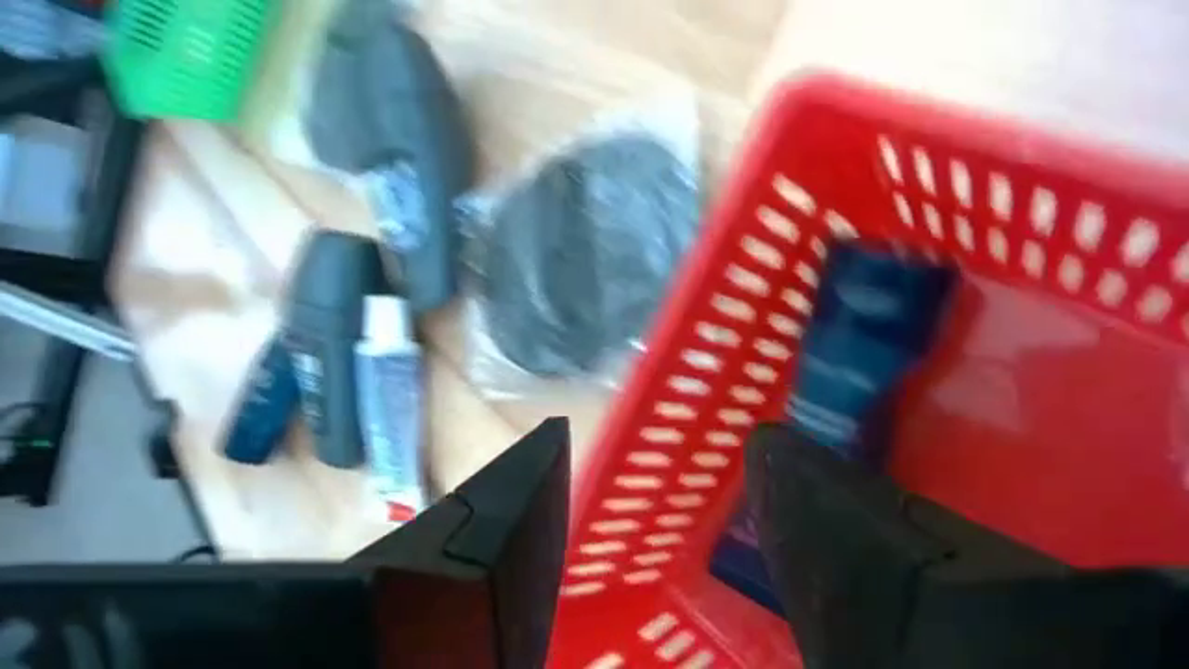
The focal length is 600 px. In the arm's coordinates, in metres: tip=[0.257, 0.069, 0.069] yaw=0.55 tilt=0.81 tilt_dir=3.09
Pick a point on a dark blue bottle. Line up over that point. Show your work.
Dark blue bottle: at (851, 354)
Where the gripper would land: (807, 422)
Offset right in the image ≈ 0.020 m
Offset up in the image ≈ 0.017 m
Image right, in the arm's axes = (cos(yaw), sin(yaw)) = (cos(0.55), sin(0.55)) = (0.853, 0.523)
Image up, in the arm's axes = (-sin(yaw), cos(yaw)) = (-0.523, 0.853)
Move = offset right × image right + offset up × image up = 0.020 × (0.853, 0.523) + 0.017 × (-0.523, 0.853) = (0.008, 0.025) m
New position = tip + move = (0.257, 0.069) + (0.008, 0.025) = (0.265, 0.094) m
Length of the move = √(0.008² + 0.025²) = 0.026 m
Lined up before moving (within 0.02 m)? 0.026 ≥ 0.02, so no
